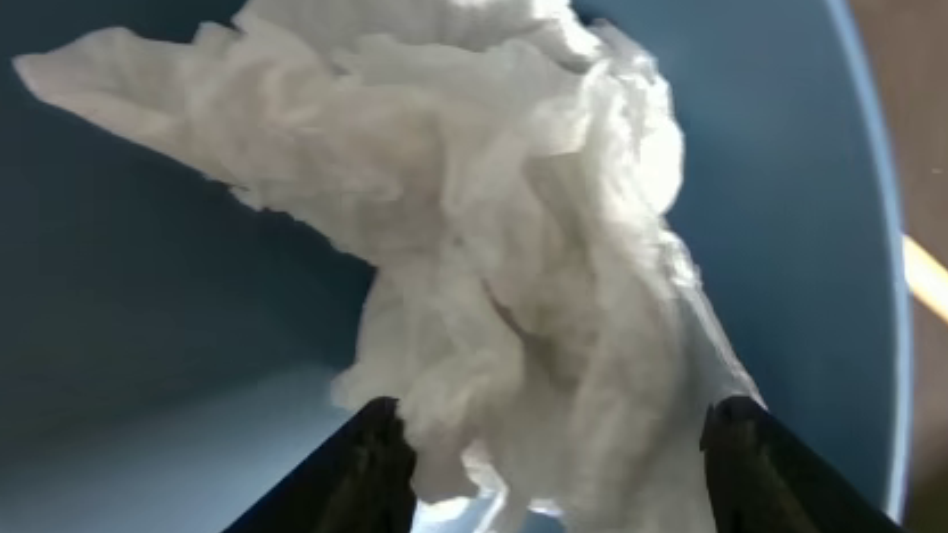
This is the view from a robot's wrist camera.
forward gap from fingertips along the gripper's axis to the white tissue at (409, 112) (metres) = 0.009
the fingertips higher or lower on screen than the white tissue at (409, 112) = lower
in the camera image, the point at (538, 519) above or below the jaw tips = below
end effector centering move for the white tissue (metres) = left 0.016, then up 0.041
